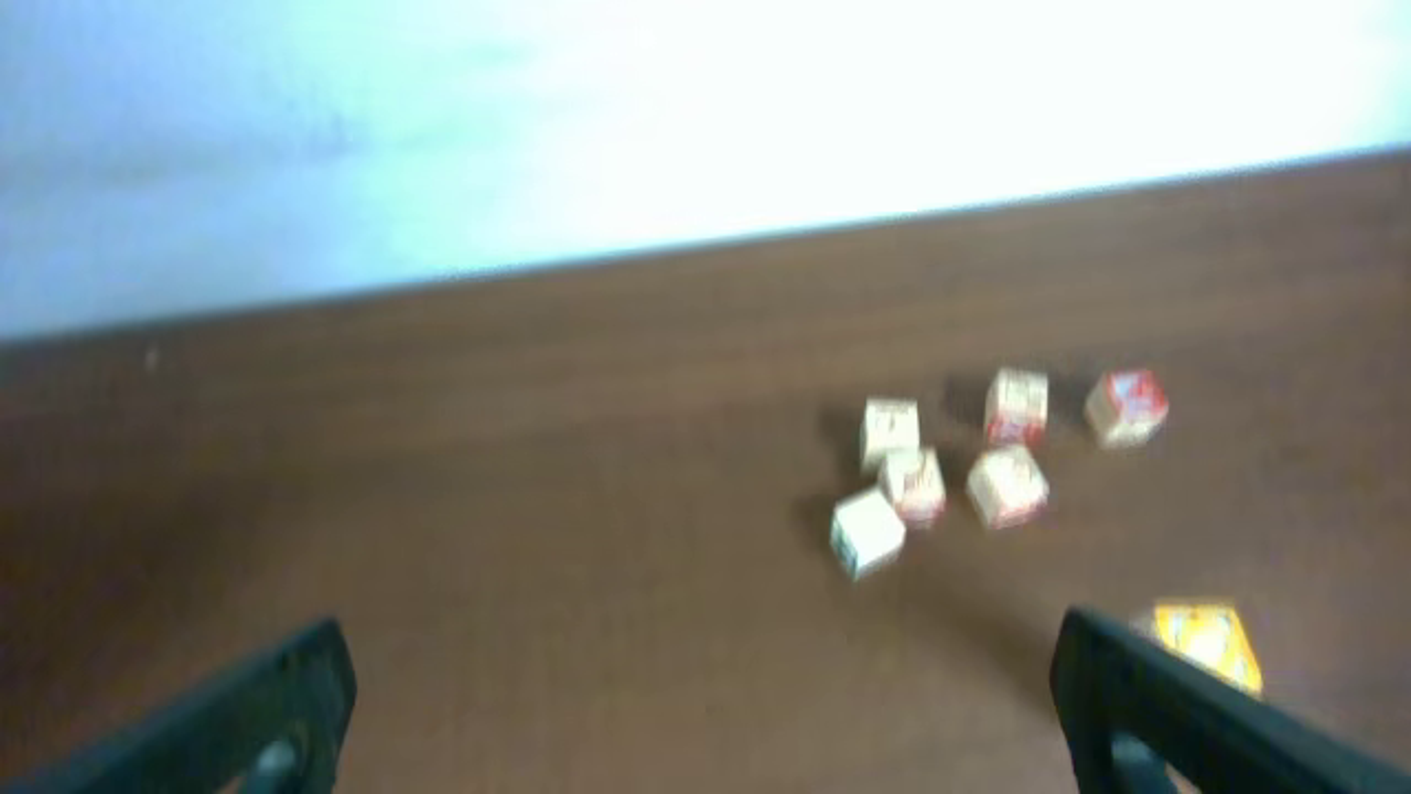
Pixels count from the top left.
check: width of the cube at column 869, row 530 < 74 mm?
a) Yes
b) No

a

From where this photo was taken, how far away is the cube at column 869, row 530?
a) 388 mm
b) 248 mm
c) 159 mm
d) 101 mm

a

